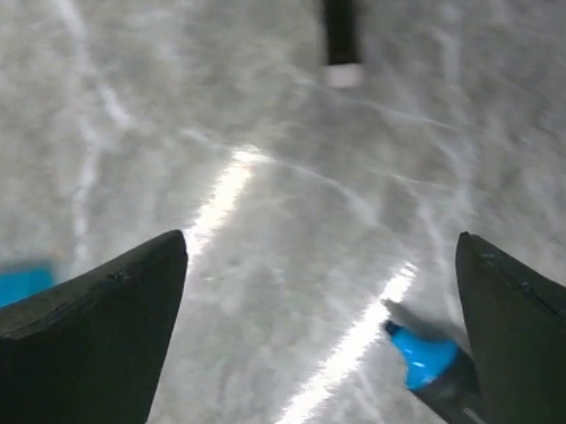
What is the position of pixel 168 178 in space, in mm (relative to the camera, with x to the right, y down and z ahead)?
(-46, -14, 216)

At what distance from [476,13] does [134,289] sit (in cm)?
14.5

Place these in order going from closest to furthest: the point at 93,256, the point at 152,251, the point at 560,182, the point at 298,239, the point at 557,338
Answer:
1. the point at 557,338
2. the point at 152,251
3. the point at 560,182
4. the point at 298,239
5. the point at 93,256

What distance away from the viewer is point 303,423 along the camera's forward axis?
0.238 meters

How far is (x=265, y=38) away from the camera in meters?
0.191

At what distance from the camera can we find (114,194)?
0.730 ft

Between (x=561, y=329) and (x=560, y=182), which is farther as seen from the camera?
(x=560, y=182)

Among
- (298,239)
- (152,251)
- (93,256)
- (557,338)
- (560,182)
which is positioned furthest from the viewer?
(93,256)

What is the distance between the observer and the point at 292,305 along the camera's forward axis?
22.2 cm

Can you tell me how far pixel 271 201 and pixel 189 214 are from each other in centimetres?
3.5

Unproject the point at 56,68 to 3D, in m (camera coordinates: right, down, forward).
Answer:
(-0.089, -0.057, 0.211)

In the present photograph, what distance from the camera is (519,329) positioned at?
9.2 centimetres

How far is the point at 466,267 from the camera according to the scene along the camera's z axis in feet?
0.426

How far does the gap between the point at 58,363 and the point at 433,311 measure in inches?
6.23

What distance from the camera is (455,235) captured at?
0.199 meters

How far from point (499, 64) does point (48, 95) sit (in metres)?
0.175

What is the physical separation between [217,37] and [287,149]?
0.050 m

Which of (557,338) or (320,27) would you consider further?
(320,27)

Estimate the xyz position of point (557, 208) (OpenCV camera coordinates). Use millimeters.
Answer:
(104, -1, 188)

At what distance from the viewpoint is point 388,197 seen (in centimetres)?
20.0

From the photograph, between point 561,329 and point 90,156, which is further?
point 90,156

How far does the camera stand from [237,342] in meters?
0.232

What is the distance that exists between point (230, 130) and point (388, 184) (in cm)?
6.5
